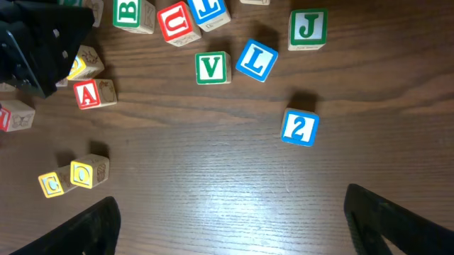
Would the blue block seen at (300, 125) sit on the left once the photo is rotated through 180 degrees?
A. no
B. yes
B.
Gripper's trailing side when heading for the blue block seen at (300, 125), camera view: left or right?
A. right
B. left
B.
